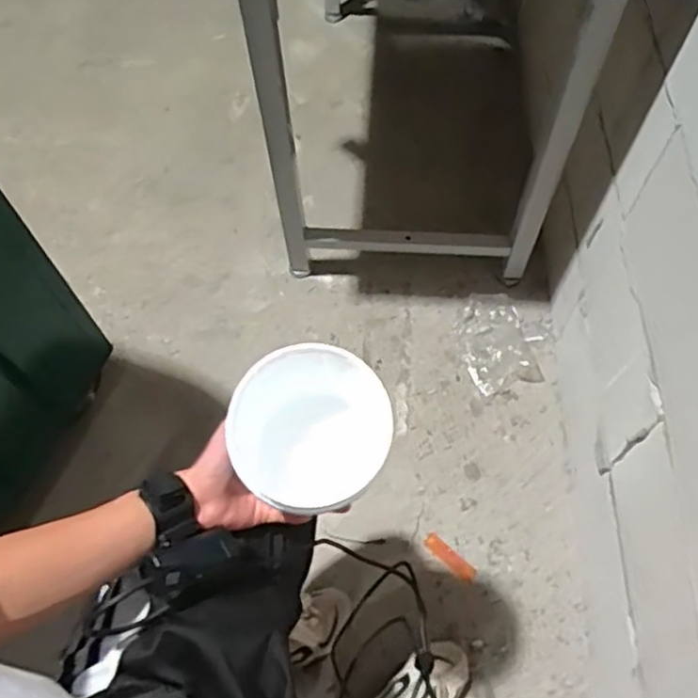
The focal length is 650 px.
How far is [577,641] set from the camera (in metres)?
1.044

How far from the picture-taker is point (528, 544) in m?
1.099

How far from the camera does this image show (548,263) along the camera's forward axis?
49.30 inches

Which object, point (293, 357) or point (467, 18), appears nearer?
point (293, 357)

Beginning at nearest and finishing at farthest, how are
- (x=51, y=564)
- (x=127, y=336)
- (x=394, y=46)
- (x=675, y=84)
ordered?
(x=51, y=564) → (x=675, y=84) → (x=127, y=336) → (x=394, y=46)

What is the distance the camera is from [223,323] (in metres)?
1.203

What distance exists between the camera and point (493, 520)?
111.4 cm

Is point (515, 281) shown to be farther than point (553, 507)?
Yes

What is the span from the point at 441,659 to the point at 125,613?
1.845 feet

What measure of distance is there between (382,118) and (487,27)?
364mm

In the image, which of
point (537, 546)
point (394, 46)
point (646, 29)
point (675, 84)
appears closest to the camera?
point (675, 84)

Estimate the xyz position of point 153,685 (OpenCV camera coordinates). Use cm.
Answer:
(-14.6, 25.0, 53.7)

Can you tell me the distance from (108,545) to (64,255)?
2.986 ft

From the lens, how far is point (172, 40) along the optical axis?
1.452m

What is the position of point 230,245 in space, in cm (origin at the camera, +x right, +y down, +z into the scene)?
(-23.2, -20.8, 128.8)

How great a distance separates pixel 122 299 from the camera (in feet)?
4.121

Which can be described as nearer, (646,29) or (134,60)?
(646,29)

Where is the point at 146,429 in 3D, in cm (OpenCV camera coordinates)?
(-35.3, 13.4, 119.0)

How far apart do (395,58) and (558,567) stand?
3.607 ft

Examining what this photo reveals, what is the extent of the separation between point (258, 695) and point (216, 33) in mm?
1328

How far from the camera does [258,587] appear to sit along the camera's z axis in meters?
0.593

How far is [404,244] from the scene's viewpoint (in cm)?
118.4

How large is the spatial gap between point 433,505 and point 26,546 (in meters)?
0.731
